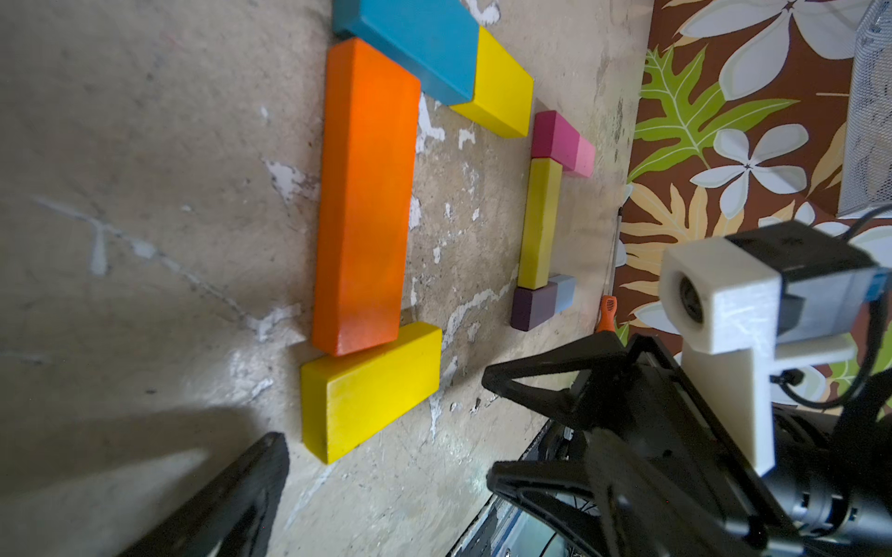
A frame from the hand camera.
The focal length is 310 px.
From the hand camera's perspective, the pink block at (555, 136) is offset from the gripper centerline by 7 cm up.
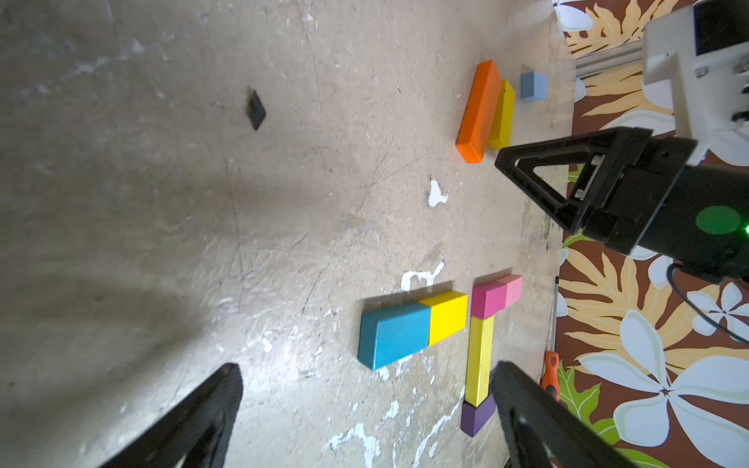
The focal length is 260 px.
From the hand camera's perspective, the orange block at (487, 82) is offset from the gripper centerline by 9 cm up.
